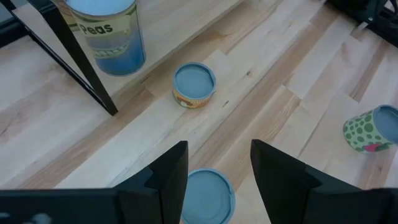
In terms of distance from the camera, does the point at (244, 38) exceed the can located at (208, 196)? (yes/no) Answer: Yes
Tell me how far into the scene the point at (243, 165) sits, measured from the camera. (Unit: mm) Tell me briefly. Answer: The camera sees the point at (243, 165) at a depth of 295mm.
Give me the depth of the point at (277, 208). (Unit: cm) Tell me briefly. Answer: The range from the camera to the point at (277, 208) is 7.7cm.
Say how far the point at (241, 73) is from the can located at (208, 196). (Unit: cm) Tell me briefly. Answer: The point at (241, 73) and the can located at (208, 196) are 22.3cm apart.
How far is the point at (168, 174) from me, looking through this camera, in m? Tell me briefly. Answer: The point at (168, 174) lies at roughly 0.067m from the camera.
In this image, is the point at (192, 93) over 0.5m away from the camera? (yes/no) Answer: No
